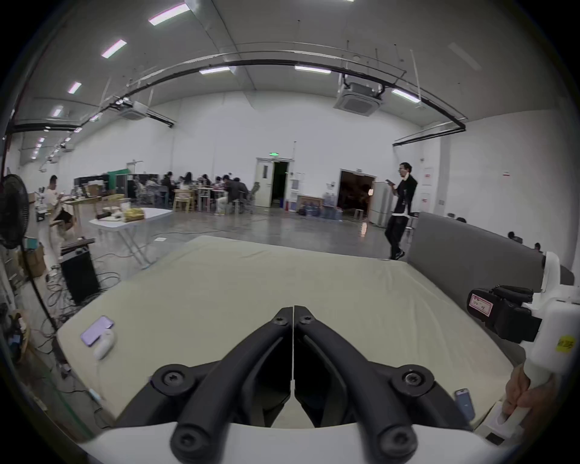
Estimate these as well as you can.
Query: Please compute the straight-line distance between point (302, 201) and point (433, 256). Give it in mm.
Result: 5883 millimetres
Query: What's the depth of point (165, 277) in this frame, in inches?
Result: 29.2 inches
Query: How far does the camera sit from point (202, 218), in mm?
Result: 4205 millimetres
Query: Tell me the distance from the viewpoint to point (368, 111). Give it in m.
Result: 3.314 metres
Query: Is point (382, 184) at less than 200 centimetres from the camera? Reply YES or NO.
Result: NO
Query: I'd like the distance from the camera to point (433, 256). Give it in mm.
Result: 1034 millimetres
